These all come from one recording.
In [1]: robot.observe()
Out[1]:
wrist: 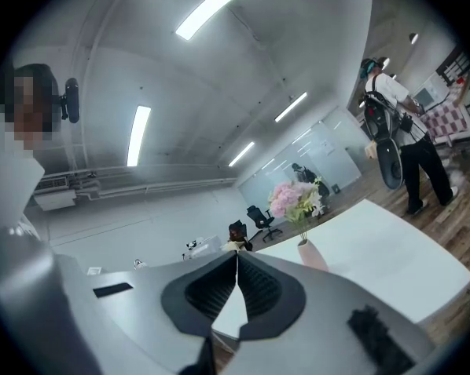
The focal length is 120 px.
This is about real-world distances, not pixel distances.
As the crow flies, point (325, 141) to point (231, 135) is 3.4 m.
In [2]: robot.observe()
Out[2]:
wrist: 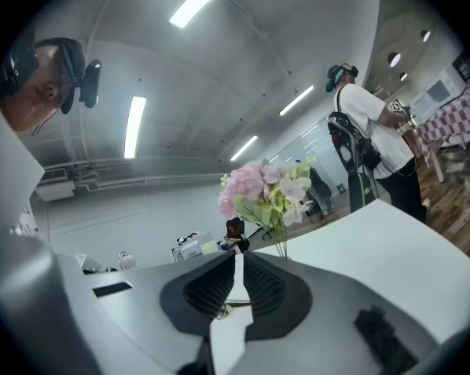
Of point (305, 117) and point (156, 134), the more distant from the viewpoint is point (305, 117).
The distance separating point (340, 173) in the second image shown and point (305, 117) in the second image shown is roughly 2.3 m.
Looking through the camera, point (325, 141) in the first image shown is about 3.4 m away.
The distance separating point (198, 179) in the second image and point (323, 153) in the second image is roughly 4.4 m.
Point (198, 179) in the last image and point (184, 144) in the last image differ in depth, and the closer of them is point (184, 144) in the last image.
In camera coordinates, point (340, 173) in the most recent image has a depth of 3.0 m.
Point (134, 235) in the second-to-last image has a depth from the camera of 2.2 m.
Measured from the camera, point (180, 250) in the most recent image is 1.2 m away.
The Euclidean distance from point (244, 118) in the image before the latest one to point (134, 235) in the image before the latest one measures 4.6 m.
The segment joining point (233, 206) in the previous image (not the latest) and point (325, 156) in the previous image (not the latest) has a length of 4.0 m.
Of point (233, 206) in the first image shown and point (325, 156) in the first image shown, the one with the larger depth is point (233, 206) in the first image shown.
